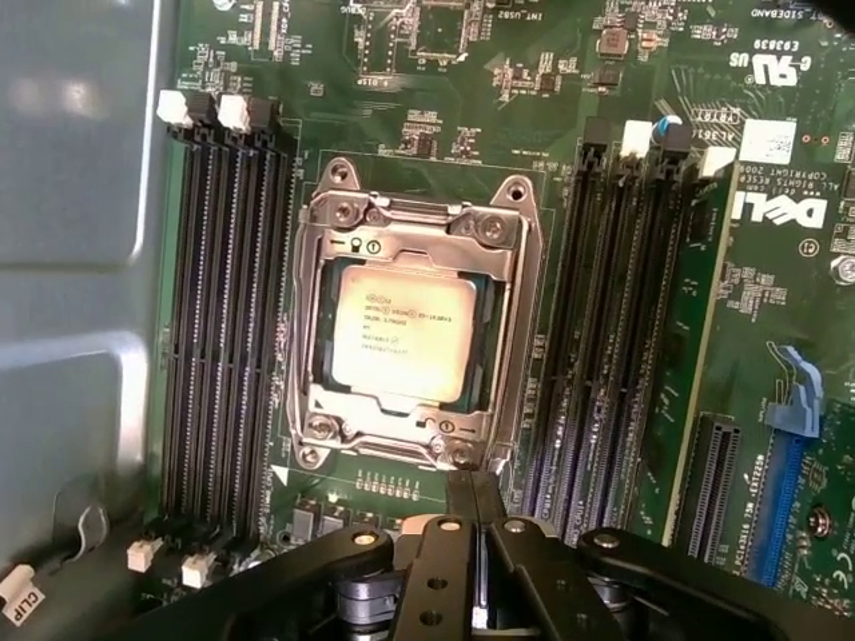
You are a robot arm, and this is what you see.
- Looking at the cpu at pixel <402, 330>, how wide is it?
- ~43 mm
- Report the depth value at the motherboard at pixel <536, 80>.
- ~154 mm
- How far do you reckon the metal-framed socket at pixel <310, 349> is from the motherboard at pixel <536, 80>?
- ~106 mm
